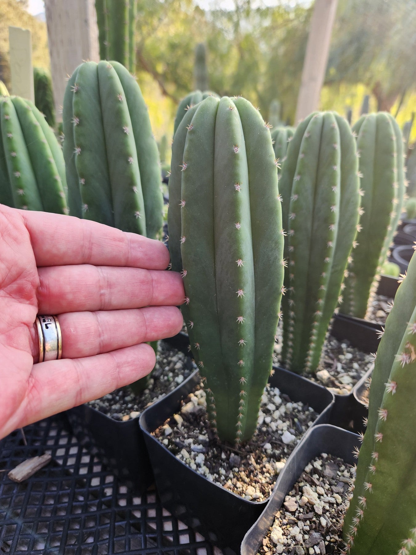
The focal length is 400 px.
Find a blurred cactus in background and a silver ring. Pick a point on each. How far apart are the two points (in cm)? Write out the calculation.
Blurred cactus in background: at (316, 232), depth ≈ 27.3 cm
Silver ring: at (49, 338), depth ≈ 20.9 cm
Offset across the image ≈ 17.0 cm
Depth offset = 27.3 − 20.9 = 6.4 cm
Distance = √(offset across the image² + depth offset²) = √(17.0² + 6.4²) = 18.2 cm
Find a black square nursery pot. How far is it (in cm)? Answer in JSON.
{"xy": [119, 438], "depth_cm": 24.1}
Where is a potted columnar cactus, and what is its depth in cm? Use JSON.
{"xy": [120, 204], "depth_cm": 24.5}
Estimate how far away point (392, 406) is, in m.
0.154
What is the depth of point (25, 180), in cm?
26.8
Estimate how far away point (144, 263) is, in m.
0.235
